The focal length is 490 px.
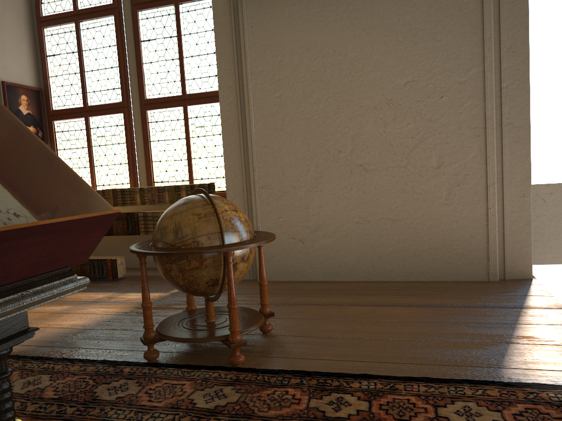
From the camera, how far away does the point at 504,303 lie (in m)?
5.16

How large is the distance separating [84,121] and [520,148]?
696 cm

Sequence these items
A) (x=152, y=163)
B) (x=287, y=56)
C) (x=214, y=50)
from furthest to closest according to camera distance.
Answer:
(x=152, y=163) → (x=214, y=50) → (x=287, y=56)

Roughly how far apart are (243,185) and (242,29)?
2146 millimetres

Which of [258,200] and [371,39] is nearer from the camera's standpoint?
[371,39]

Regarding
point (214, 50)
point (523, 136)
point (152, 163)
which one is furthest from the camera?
point (152, 163)

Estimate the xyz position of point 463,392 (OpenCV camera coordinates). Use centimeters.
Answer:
(119, 113, 317)

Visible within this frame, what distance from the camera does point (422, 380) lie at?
11.1ft

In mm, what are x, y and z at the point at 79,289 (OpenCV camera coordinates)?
(-751, 260, 1817)

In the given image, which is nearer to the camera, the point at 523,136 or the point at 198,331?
the point at 198,331

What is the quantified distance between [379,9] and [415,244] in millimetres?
3036

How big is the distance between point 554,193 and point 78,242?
673 cm

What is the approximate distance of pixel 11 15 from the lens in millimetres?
8259

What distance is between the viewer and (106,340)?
15.7 feet

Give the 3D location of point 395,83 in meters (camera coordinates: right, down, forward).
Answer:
(1.46, -1.74, 6.20)

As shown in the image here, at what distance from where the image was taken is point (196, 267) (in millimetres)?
3918

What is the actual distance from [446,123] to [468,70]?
0.68m

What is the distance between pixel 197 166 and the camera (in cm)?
815

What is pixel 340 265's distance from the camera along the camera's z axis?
21.8ft

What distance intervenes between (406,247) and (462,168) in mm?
1222

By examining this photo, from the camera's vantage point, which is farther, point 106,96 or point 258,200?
point 106,96

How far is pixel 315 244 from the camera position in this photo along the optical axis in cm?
672

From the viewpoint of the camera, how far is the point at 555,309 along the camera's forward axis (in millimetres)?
4843
